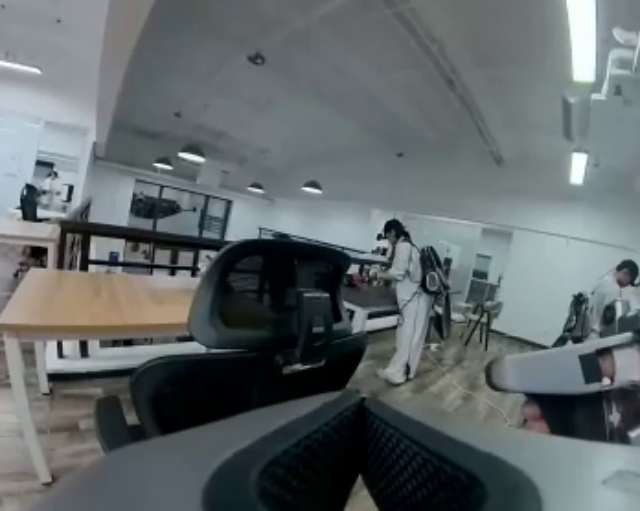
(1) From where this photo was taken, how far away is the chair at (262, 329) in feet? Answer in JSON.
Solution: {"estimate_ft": 1.5}
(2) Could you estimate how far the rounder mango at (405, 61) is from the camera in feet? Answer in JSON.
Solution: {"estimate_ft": null}
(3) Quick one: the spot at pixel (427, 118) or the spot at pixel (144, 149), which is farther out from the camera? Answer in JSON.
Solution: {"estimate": "spot at pixel (144, 149)"}
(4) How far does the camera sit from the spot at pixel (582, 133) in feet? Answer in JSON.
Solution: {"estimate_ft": 6.5}
